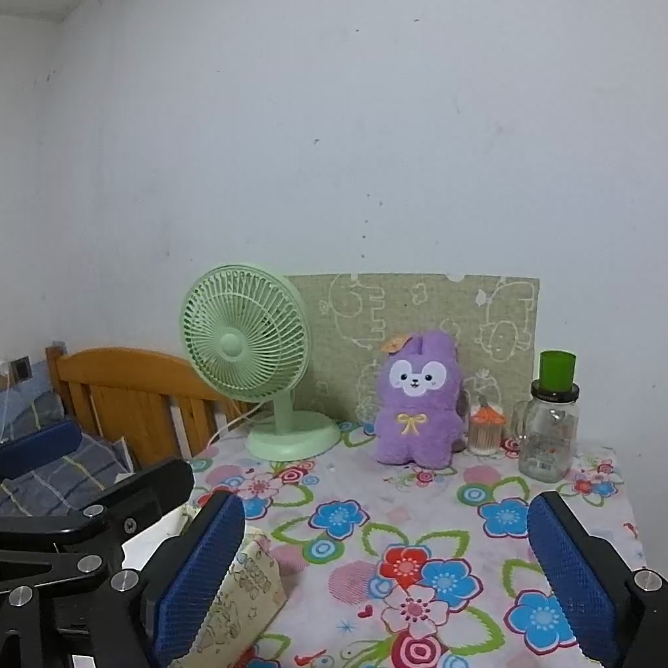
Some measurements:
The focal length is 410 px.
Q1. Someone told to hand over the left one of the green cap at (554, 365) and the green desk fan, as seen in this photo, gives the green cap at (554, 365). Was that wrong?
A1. Yes

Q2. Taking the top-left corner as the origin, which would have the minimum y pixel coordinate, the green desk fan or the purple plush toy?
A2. The green desk fan

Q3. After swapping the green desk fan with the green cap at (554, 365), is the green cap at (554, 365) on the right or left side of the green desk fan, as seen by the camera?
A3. Left

